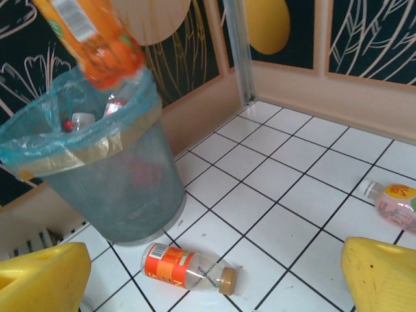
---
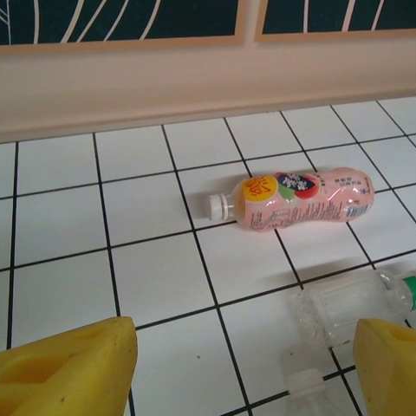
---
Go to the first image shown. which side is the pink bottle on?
Right
